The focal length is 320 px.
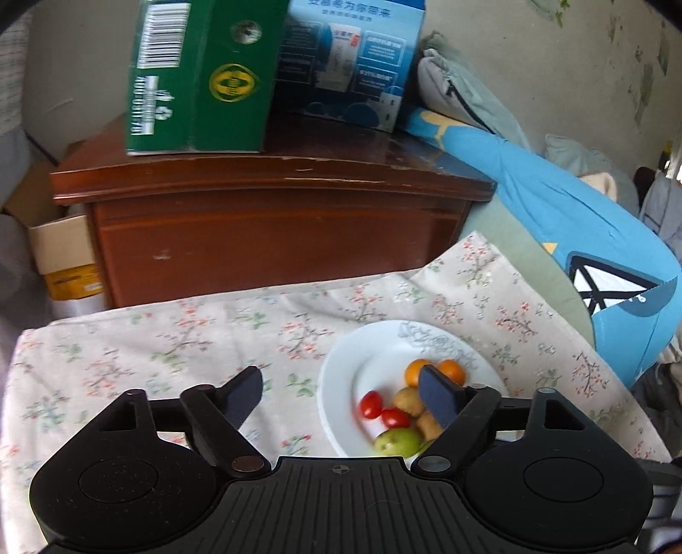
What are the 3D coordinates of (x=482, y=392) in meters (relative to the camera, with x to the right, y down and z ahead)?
(0.048, 0.033, 0.098)

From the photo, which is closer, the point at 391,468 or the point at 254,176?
the point at 391,468

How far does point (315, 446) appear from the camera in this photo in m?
0.241

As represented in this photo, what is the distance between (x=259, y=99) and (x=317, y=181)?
0.092 meters

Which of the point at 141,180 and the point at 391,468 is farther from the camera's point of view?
the point at 141,180

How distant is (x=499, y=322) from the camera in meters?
0.380

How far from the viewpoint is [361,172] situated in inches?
11.20

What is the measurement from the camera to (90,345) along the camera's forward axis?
244 millimetres

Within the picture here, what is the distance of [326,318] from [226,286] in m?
0.114

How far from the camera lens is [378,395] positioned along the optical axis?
26.7cm

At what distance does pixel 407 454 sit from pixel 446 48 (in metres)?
0.733

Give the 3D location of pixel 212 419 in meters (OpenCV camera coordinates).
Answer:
(-0.036, 0.035, 0.079)

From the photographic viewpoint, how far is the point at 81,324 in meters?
0.253

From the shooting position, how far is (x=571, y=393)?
11.45 inches

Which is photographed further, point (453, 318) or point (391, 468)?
point (453, 318)

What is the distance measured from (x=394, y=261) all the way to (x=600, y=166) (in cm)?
115.4

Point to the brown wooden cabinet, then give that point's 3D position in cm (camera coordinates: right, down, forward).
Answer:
[273, 222], at (-6.7, -7.0, 29.9)

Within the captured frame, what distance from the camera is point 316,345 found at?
32.0 centimetres
